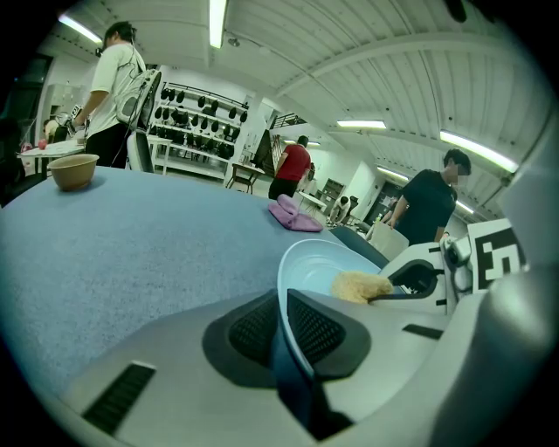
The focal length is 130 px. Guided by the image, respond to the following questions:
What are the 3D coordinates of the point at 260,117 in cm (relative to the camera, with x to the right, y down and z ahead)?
(-65.1, -379.4, 391.7)

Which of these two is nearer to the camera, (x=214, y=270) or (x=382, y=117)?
(x=214, y=270)

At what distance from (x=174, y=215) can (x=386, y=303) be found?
32.6cm

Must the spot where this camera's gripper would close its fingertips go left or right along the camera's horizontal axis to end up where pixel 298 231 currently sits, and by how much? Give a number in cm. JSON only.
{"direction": "right", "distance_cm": 3.8}

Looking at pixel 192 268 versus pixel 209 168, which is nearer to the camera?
pixel 192 268

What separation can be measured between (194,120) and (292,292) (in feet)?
11.112

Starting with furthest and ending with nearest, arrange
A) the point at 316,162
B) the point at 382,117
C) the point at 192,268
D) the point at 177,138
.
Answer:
1. the point at 316,162
2. the point at 177,138
3. the point at 382,117
4. the point at 192,268

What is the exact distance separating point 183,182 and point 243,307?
13.94 inches

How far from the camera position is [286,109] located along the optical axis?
2.860 m

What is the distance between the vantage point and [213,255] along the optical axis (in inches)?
5.90

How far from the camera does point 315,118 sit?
3.111 metres

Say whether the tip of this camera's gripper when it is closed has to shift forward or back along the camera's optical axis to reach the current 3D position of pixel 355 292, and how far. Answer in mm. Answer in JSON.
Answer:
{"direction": "forward", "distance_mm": 28}

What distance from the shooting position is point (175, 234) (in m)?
0.147

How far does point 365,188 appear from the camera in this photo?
4022 mm

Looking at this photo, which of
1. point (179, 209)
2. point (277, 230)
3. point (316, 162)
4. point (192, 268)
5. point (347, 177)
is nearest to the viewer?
point (192, 268)

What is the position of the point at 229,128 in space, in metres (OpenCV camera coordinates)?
(-1.088, -2.088, 2.419)

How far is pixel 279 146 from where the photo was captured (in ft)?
15.658

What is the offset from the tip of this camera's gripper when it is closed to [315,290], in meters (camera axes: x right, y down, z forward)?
(0.038, 0.030, 0.042)

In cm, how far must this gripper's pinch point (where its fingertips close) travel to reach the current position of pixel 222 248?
10.3

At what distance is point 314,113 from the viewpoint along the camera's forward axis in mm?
2985

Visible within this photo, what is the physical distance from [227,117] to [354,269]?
11.345ft

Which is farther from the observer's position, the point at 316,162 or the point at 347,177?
the point at 316,162

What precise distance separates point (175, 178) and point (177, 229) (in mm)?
228

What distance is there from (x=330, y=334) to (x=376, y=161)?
5.237 meters

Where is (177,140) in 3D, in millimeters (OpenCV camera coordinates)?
(-2146, -1782, 2105)

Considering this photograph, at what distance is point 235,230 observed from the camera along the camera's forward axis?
0.699 ft

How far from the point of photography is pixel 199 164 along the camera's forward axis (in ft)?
9.394
